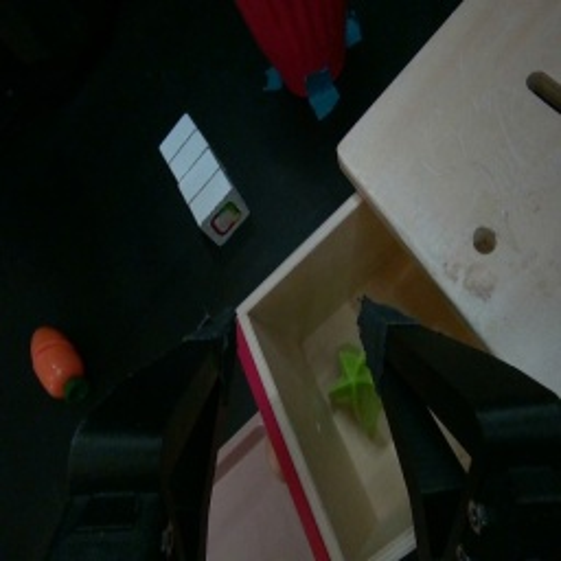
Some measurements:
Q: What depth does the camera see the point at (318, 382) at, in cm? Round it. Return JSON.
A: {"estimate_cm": 24}
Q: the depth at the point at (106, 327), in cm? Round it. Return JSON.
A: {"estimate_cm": 33}
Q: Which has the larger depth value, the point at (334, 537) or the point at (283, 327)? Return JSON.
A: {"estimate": "point at (283, 327)"}
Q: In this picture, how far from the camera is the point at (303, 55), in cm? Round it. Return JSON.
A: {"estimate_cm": 27}
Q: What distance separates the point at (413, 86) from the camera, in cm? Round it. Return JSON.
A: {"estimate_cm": 17}
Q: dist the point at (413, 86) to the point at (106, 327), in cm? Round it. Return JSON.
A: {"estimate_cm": 30}
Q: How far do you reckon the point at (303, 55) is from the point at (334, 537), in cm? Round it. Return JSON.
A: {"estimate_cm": 25}
